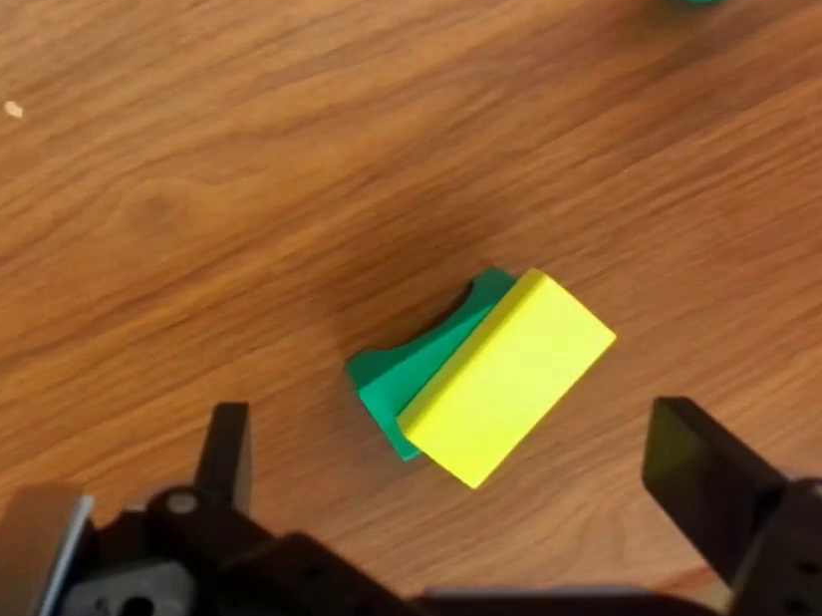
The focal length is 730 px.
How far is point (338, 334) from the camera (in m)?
0.248
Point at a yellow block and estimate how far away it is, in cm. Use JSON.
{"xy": [525, 355], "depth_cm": 20.9}
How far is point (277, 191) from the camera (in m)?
0.233
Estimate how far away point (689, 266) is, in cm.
25.1
